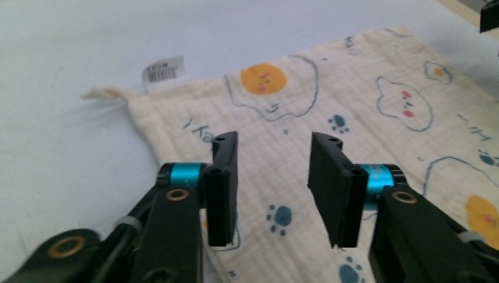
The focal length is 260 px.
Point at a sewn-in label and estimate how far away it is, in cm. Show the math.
Position in the image: (162, 71)
Edges: (144, 83), (183, 63)
Size in pixels = √((183 - 144)² + (83 - 63)²) = 44 px
Physical size ≈ 3.3 cm
Distance from the camera = focal length · physical size / size in pixels = 260 · 3.3 / 44 = 19.5 cm
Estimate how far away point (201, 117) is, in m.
0.171
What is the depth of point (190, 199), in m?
0.067
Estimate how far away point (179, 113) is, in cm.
17.0
